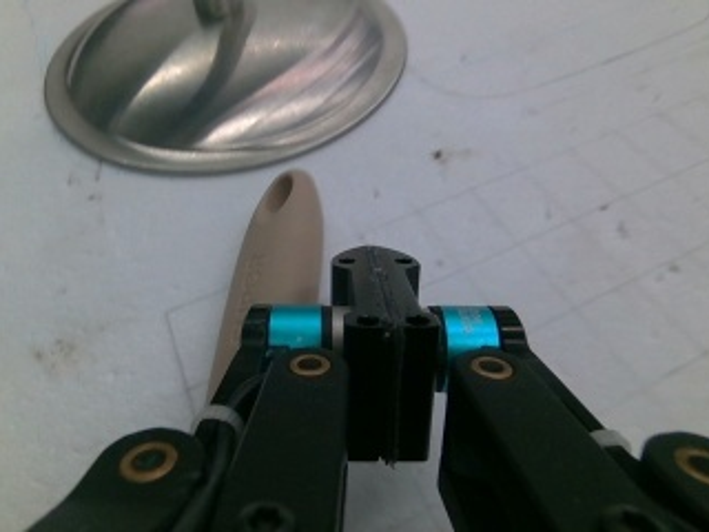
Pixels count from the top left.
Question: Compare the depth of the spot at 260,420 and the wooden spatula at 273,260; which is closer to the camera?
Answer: the spot at 260,420

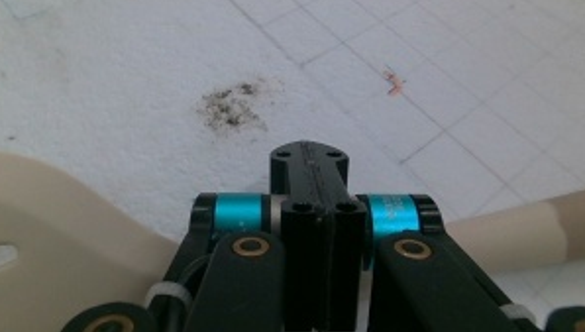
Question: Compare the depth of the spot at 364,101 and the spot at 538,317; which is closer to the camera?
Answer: the spot at 538,317

